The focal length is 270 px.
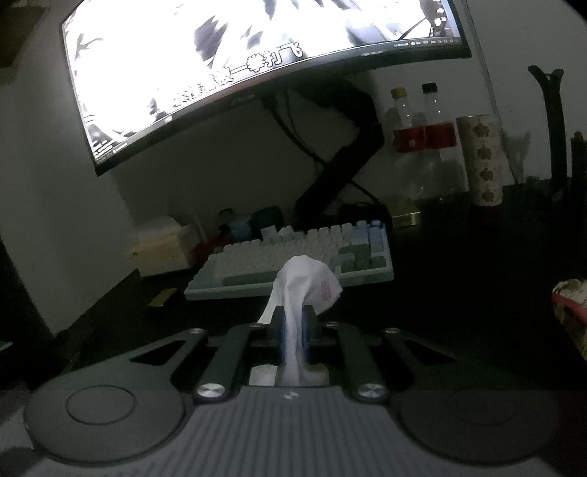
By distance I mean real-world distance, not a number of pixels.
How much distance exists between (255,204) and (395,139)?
34.9 centimetres

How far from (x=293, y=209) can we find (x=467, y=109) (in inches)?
18.24

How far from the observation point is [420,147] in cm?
45.9

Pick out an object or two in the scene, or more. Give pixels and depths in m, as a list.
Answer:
- bunched white tissue [308,278]: 0.130 m
- beige box [161,250]: 0.538 m
- pale keyboard [263,258]: 0.424 m
- patterned cup [481,165]: 0.367 m
- bright curved monitor [256,66]: 0.290 m

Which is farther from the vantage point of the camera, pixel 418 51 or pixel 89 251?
pixel 89 251

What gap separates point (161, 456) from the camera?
0.034 m

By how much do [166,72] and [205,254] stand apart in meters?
0.363

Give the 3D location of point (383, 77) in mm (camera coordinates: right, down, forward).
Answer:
(192, -340, 461)

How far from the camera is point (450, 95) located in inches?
17.24

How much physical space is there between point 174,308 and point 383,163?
48.8 centimetres

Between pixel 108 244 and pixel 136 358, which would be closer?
pixel 136 358

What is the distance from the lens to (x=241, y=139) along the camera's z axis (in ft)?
1.918

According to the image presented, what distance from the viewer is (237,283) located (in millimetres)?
400

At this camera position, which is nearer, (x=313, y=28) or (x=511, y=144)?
(x=313, y=28)

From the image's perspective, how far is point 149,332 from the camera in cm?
35.2

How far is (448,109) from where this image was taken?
0.451 metres

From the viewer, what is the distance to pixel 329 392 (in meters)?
0.057

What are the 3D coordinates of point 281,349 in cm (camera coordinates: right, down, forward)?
(-0.3, 3.5, 8.8)
